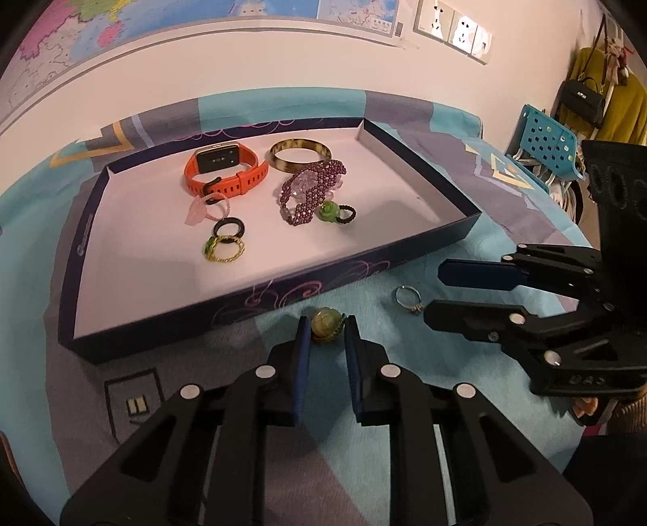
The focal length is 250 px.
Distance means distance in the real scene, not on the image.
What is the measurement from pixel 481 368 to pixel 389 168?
210 mm

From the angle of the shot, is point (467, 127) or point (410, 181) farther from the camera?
point (467, 127)

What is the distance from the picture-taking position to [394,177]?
23.8 centimetres

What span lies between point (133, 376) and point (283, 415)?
0.308 feet

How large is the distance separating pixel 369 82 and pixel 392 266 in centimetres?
34.5

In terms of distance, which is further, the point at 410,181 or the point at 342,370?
the point at 410,181

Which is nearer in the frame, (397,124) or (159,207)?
(159,207)

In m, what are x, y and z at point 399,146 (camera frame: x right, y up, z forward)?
(0.077, 0.120, 0.233)

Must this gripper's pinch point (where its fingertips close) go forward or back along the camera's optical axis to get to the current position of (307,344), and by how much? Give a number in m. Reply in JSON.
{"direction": "back", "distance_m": 0.029}

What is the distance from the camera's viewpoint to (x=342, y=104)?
1.070 ft

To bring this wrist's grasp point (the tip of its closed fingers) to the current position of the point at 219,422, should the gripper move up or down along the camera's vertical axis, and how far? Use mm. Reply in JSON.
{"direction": "down", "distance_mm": 19}

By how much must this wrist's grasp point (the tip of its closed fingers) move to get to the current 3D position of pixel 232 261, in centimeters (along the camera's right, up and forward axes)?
(-5.8, 3.4, 1.6)

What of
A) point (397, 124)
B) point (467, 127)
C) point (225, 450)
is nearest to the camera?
point (225, 450)

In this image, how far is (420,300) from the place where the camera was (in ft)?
0.491

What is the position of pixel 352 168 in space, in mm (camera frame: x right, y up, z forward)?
(26, 91, 234)

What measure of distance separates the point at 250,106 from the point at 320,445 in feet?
1.163

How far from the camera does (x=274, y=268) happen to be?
14.9 cm

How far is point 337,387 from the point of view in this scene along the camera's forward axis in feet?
0.366

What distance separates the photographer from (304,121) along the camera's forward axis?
239 millimetres

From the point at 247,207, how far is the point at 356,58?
12.29 inches

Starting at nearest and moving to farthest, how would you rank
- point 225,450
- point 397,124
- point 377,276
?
point 225,450 < point 377,276 < point 397,124

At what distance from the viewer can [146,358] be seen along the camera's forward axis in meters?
0.100

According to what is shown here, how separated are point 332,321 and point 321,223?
0.080 meters

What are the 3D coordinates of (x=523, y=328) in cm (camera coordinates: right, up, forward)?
(8.3, -2.8, 7.6)

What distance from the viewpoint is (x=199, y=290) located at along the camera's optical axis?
13.1cm

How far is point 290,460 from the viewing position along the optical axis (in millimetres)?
85

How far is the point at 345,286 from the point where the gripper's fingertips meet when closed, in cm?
2.9
